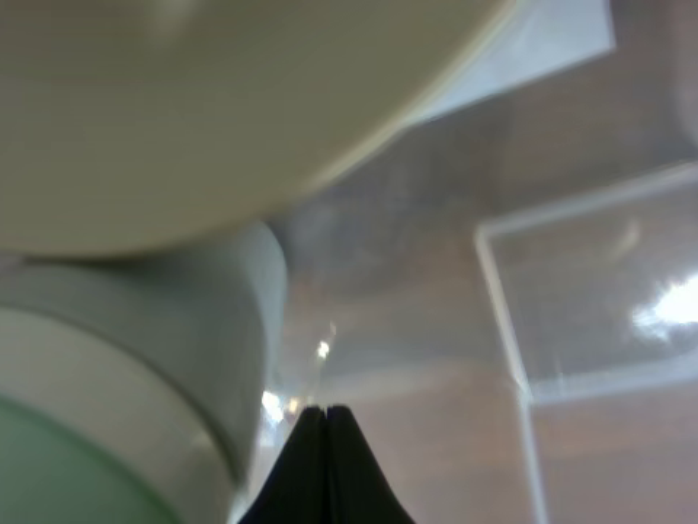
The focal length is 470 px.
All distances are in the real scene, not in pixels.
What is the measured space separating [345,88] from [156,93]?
0.051 meters

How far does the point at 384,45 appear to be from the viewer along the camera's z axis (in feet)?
0.251

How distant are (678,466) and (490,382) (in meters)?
0.086

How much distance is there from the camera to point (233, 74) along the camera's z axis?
97 mm

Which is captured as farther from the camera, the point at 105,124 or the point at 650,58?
the point at 650,58

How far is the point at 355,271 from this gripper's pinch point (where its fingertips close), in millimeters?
83

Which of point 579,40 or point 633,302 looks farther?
point 633,302

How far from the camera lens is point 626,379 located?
0.178 meters

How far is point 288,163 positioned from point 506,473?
18.9 cm

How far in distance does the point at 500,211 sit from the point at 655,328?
0.231 ft

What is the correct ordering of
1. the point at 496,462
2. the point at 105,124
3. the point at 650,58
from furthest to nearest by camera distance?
the point at 496,462
the point at 650,58
the point at 105,124

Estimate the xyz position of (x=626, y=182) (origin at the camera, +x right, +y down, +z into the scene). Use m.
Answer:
(0.083, -0.024, 0.144)

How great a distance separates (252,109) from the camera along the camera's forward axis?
89mm

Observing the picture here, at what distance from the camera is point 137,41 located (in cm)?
11.4

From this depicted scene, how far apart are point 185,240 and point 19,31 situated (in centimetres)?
8.4

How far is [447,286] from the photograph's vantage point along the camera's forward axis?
16.9 centimetres

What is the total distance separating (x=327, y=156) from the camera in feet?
0.241

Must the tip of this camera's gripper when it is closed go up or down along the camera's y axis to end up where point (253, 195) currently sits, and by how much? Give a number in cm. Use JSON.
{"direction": "up", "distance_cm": 4.5}

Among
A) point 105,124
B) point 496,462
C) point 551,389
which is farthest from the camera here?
point 496,462

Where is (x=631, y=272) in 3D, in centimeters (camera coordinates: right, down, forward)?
(9.3, 0.4, 15.8)

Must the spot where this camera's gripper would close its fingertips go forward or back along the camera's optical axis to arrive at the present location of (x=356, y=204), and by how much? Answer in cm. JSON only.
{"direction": "forward", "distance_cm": 6.5}

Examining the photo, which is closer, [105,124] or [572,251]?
[105,124]

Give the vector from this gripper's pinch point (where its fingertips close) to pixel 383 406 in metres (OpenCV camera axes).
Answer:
(0.019, 0.028, 0.106)

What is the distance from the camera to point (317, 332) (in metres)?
0.187

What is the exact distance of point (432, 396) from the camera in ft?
0.639

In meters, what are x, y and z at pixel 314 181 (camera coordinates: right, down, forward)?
(-0.005, -0.013, 0.074)
